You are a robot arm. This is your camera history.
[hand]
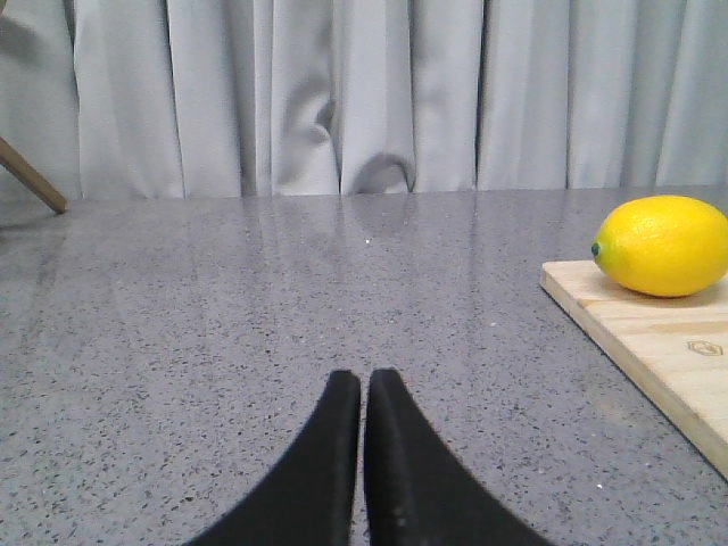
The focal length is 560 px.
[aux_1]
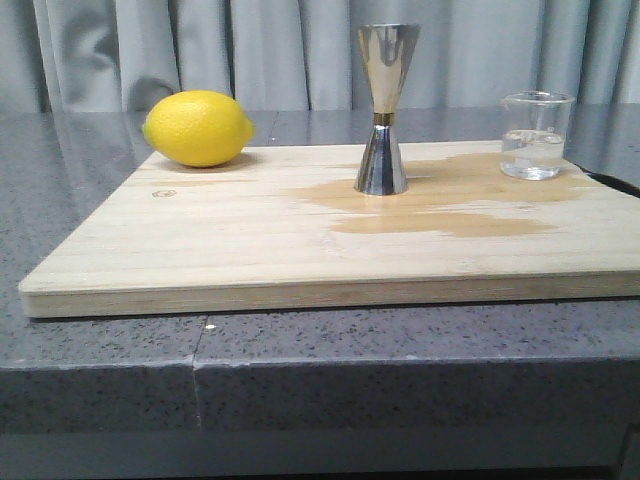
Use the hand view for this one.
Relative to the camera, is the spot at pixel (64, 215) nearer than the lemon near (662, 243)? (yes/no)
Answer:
No.
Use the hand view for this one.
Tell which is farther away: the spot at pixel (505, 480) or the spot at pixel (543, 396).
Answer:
The spot at pixel (543, 396).
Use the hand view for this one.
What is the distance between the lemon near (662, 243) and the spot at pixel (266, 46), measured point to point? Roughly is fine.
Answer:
About 51 centimeters.
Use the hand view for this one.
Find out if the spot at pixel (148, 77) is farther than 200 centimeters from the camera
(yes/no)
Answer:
No.
